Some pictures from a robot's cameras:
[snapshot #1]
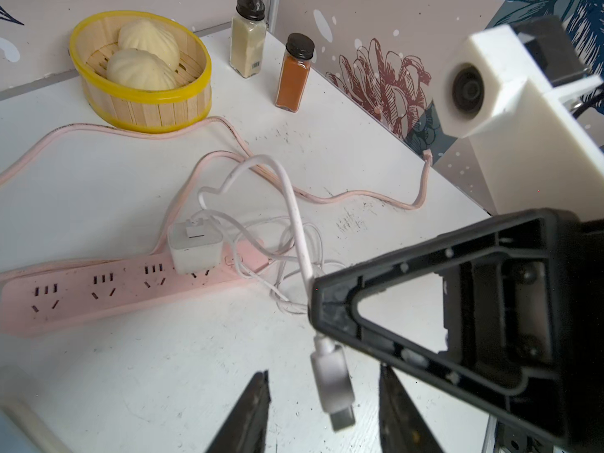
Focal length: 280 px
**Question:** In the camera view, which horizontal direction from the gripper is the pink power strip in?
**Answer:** Left.

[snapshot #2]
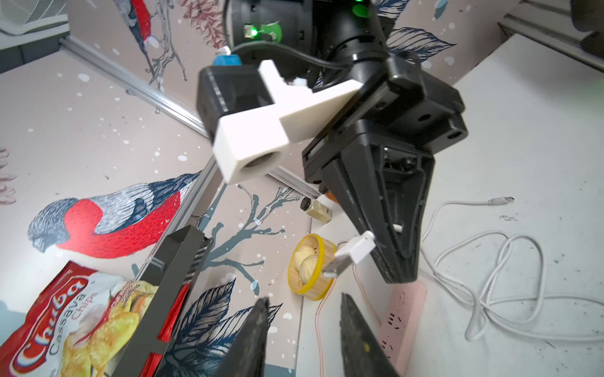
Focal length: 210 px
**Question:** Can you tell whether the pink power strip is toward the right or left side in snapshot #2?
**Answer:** Right.

